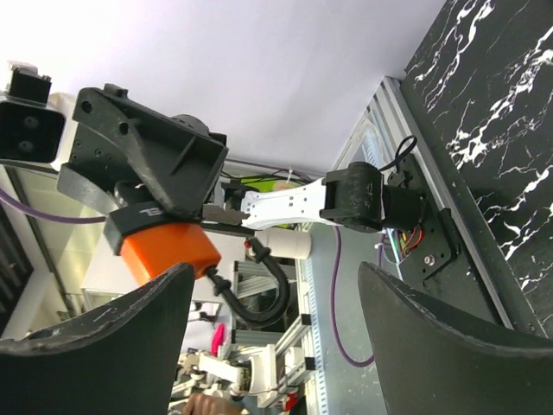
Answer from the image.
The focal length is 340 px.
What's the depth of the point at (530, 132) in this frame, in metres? 0.350
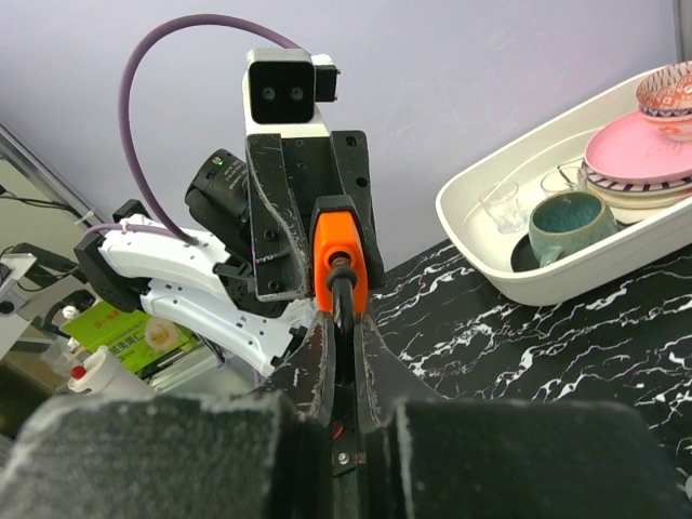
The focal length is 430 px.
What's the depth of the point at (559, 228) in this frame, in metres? 0.574
